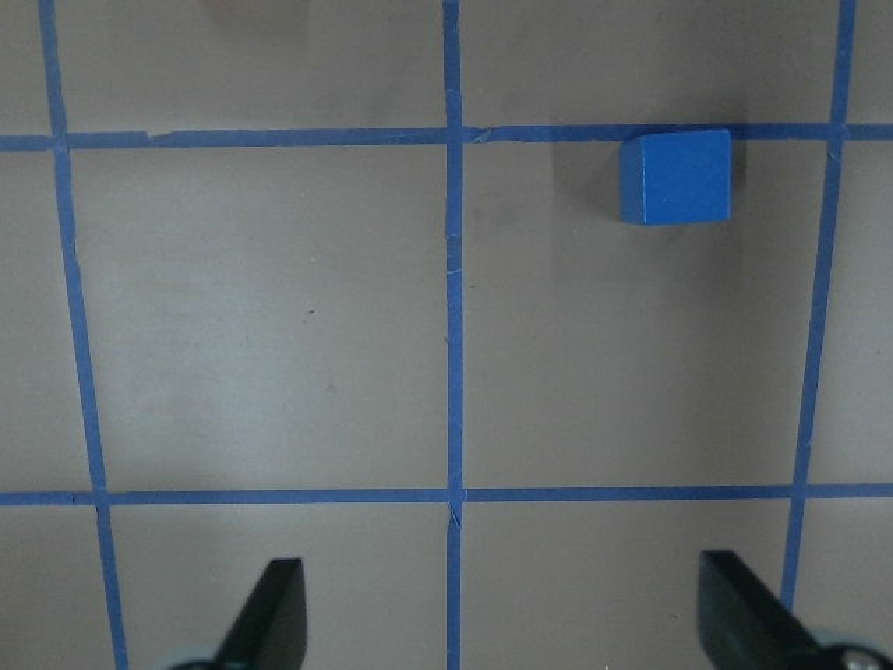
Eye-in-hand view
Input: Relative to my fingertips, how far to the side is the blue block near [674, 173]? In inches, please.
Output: 4.4 in right
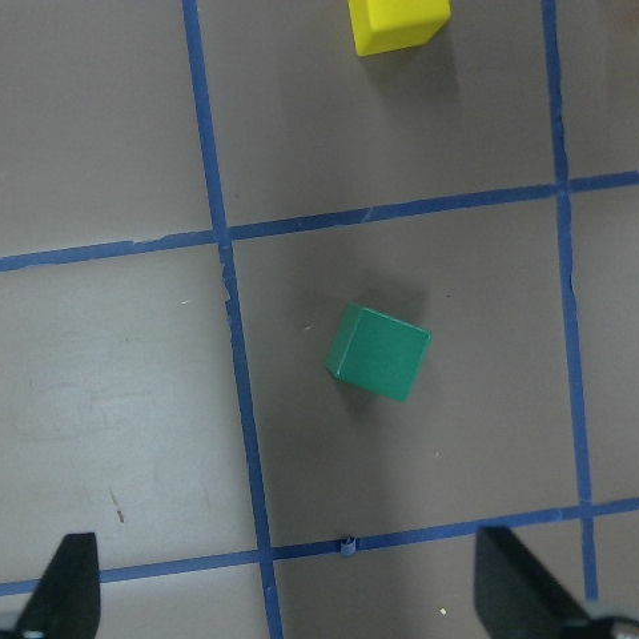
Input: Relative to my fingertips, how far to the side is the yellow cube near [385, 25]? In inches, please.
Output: 3.1 in right
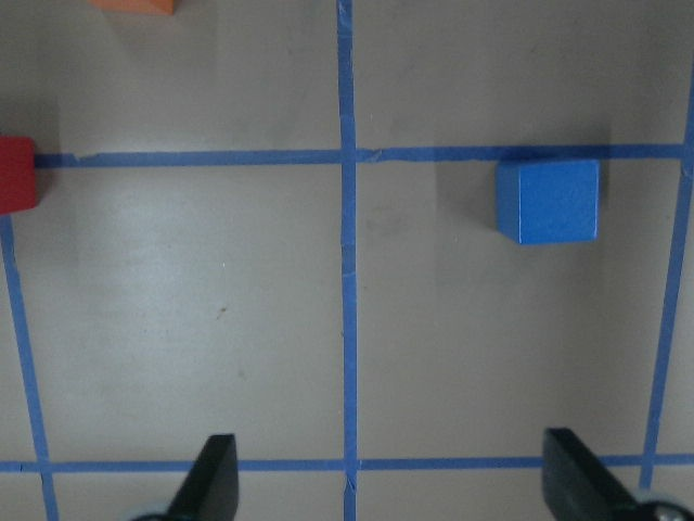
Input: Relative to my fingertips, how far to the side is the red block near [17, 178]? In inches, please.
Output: 9.2 in left
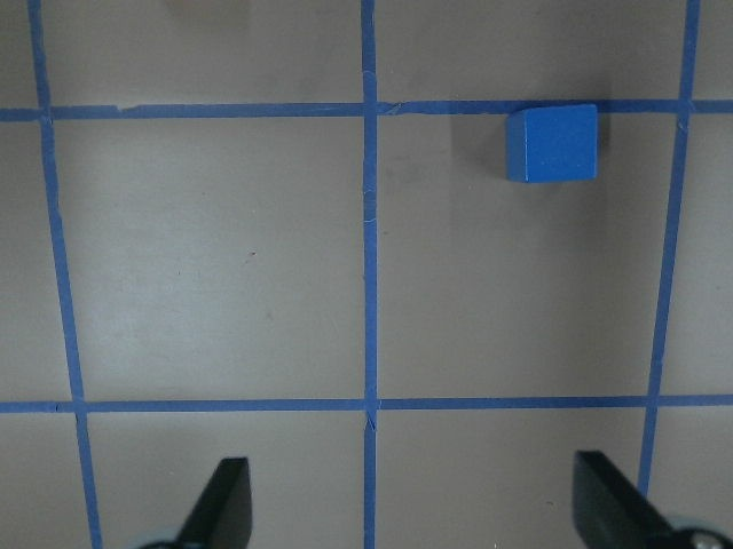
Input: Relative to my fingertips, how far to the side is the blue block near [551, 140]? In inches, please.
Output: 4.3 in right
